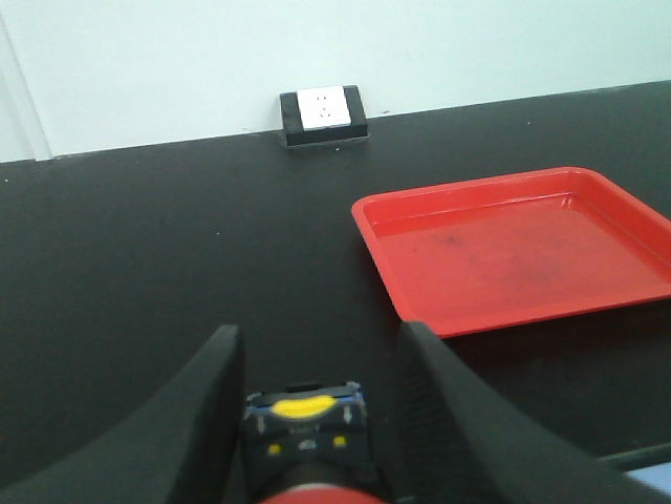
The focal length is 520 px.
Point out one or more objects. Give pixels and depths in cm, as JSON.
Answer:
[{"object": "red-capped switch", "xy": [306, 435], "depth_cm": 11.2}]

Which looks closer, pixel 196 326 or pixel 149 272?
pixel 196 326

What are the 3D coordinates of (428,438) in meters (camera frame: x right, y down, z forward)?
(0.018, 0.037, 0.093)

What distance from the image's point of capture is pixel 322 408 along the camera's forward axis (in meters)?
0.12

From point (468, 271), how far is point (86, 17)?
71.8cm

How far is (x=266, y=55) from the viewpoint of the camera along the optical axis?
91.6 centimetres

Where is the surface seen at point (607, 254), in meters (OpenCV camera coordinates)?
(0.311, 0.028, 0.577)

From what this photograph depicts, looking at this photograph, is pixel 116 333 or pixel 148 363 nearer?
pixel 148 363

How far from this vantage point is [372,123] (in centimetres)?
97.8

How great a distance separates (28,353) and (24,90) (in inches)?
21.84

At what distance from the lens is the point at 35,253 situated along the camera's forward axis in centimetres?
67.0

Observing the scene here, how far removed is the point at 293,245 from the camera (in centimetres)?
64.2

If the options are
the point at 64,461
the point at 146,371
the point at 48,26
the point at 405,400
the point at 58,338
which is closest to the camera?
the point at 64,461

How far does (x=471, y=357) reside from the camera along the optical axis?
46.7 centimetres

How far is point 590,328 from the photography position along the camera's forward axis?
0.49 m

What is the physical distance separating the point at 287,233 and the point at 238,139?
0.35 meters

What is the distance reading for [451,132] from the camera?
91.2 cm

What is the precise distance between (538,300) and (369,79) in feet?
1.91
